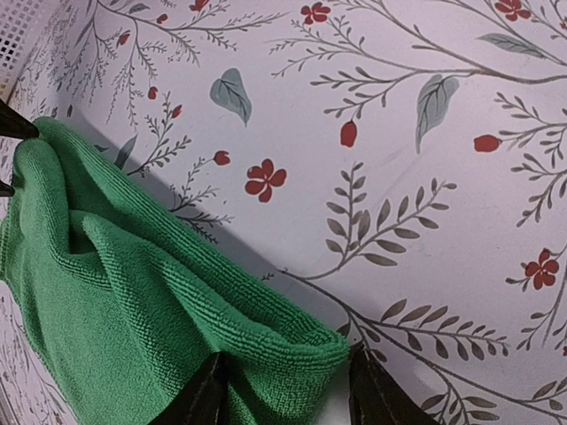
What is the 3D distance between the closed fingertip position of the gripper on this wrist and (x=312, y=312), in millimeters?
21

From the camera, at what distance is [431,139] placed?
94 mm

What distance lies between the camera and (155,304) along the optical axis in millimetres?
101

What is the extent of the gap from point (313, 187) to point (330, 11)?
0.08m

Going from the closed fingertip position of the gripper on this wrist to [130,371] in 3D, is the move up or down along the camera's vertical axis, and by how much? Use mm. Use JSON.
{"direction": "down", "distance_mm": 24}

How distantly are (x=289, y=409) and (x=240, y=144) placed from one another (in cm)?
10.3

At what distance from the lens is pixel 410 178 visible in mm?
96

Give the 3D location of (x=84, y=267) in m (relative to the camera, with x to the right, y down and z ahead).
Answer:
(-0.093, 0.027, 0.117)

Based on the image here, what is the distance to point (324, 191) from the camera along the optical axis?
10.7 cm

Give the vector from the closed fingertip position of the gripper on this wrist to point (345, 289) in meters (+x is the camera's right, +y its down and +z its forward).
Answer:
(0.020, -0.025, 0.007)

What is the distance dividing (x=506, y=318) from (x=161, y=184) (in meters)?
0.15

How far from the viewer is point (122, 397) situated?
117mm

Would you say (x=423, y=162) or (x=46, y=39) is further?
(x=46, y=39)

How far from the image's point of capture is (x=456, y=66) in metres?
0.09

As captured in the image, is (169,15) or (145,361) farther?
(169,15)

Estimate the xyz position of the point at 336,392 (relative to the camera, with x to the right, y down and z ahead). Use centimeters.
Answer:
(1.9, 6.7, 9.6)

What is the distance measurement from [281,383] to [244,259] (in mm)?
49

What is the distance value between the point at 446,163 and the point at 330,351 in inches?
2.86

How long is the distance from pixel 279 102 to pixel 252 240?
5.7 cm

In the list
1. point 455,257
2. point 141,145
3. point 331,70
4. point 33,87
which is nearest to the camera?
point 455,257

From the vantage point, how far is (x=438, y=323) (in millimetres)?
86

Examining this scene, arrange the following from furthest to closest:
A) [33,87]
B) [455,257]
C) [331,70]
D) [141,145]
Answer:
1. [33,87]
2. [141,145]
3. [331,70]
4. [455,257]

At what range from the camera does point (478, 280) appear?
0.272ft

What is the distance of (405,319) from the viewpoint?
0.299 ft

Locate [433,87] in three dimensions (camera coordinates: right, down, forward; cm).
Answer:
(5.4, -4.5, 9.5)

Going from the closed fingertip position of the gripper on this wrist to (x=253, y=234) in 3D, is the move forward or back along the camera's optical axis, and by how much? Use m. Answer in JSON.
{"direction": "forward", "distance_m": 0.023}

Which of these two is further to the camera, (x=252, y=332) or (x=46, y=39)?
(x=46, y=39)
